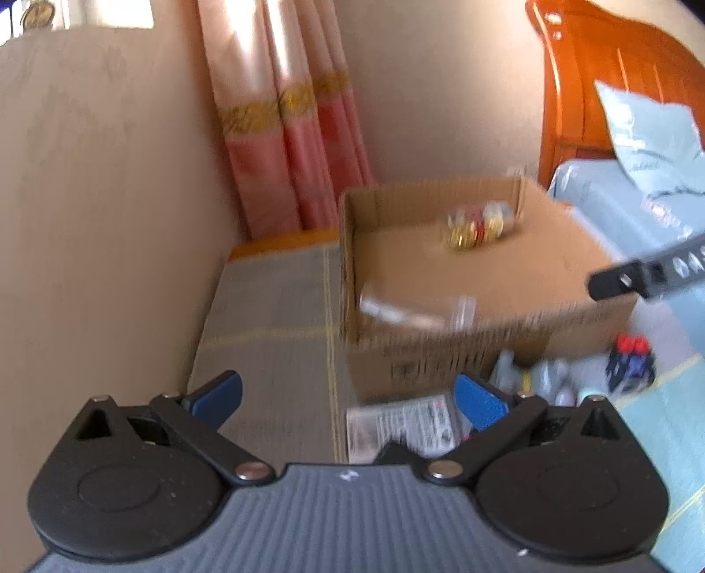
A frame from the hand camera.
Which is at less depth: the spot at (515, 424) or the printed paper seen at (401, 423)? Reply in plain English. Of the two, the spot at (515, 424) and the printed paper seen at (401, 423), the one nearest the camera is the spot at (515, 424).
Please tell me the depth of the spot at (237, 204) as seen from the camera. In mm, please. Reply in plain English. Seen from the camera, the spot at (237, 204) lies at a depth of 540mm.
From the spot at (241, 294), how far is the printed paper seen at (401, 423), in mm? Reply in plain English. The spot at (241, 294) and the printed paper seen at (401, 423) are 242mm apart.
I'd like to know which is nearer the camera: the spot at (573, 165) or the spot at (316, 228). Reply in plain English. Between the spot at (573, 165) and the spot at (316, 228), the one closer to the camera is the spot at (316, 228).
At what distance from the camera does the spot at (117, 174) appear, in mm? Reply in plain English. The distance from the camera to the spot at (117, 174) comes out to 226mm.
